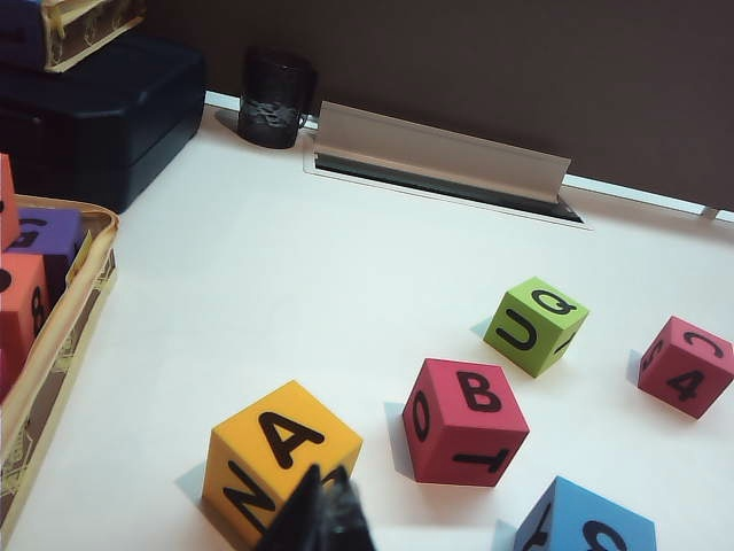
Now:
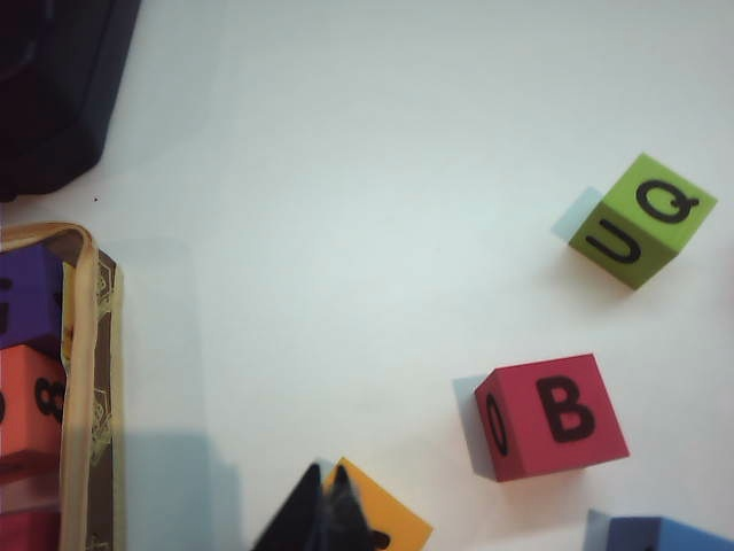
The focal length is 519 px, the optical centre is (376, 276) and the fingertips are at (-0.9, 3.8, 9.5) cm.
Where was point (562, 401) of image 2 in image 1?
[476, 387]
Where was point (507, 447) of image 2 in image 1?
[428, 426]
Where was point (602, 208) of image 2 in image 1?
[507, 298]
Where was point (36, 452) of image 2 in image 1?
[18, 328]
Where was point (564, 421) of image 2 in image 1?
[477, 399]
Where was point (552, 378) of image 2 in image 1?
[469, 372]
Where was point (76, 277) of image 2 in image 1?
[95, 241]
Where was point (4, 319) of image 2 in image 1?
[30, 240]
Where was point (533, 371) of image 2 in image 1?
[455, 366]
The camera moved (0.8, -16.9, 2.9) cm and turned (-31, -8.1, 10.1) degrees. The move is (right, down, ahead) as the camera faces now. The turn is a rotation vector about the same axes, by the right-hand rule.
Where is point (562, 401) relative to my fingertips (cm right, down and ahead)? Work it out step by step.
In image 1: (476, 387)
Lens distortion: small
Corrected for the turn = (476, 387) rotated by (31, 8.1, -10.1) degrees = (556, 69)
Shift in y = 69 - 401 = -332 px
Pixels from centre = 69 - 276 = -207 px
Depth = (focal length * move down - pixels from centre * move ahead) / shift = (519 * (-16.9) - (-207) * 2.9) / (-332) = (-8771.1 - (-600.3)) / (-332) = -8170.8 / (-332) = 24.6 cm
Right of the camera ≈ 8.7 cm
Down from the camera ≈ 5.8 cm
Offset = (right, down, depth) - fingertips = (8.7, 5.8, 24.6) - (-0.9, 3.8, 9.5) = (9.6, 2.0, 15.1) cm
Is that point where the fingertips would close? no
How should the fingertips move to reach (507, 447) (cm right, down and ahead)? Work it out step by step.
In image 1: (428, 426)
Lens distortion: small
Corrected for the turn = (428, 426) rotated by (31, 8.1, -10.1) degrees = (506, 120)
Shift in y = 120 - 447 = -327 px
Pixels from centre = 120 - 276 = -156 px
Depth = (focal length * move down - pixels from centre * move ahead) / shift = (519 * (-16.9) - (-156) * 2.9) / (-327) = (-8771.1 - (-452.4)) / (-327) = -8318.7 / (-327) = 25.4 cm
Right of the camera = (x - centre x) * depth / focal length = (507 - 376) * 25.4 / 519 = 6.4 cm
Down from the camera = (y - centre y) * depth / focal length = (447 - 276) * 25.4 / 519 = 8.4 cm
Offset = (right, down, depth) - fingertips = (6.4, 8.4, 25.4) - (-0.9, 3.8, 9.5) = (7.3, 4.6, 15.9) cm
Is that point where the fingertips would close? no
